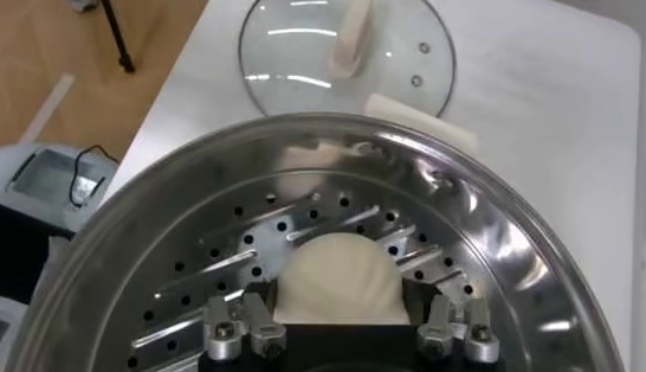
Q1. how far away is the perforated floor near column 211, row 273 from the camera in this shot
A1. Around 0.261m.

Q2. What distance separates the baozi near column 337, row 281 from the camera?
A2. It's about 0.235m away.

Q3. How far from the camera would you say the point at column 562, row 350 is?
A3. About 0.215m.

Q4. Guess how far the point at column 188, row 25 is from the lens.
A4. It's about 1.436m away.

Q5. Between the point at column 374, row 170 and the point at column 568, row 124, which is nearer the lens?
A5. The point at column 374, row 170 is nearer.

Q6. What depth does the camera see the point at column 135, row 37 at?
A6. Looks like 1.399m.

